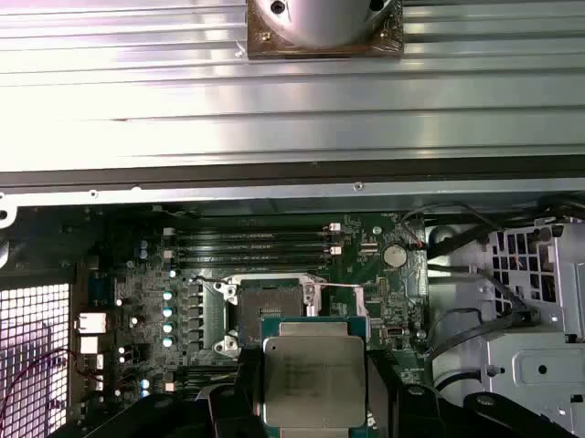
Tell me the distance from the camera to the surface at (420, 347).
Somewhere near 32.1 cm.

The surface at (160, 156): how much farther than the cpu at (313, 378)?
Depth difference is 20.7 cm.

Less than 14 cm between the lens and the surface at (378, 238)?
No.

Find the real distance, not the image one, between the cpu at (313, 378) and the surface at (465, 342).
The distance is about 23.9 cm.

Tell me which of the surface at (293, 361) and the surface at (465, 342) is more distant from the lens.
The surface at (465, 342) sits farther back.

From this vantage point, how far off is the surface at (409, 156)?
Roughly 35.5 cm.

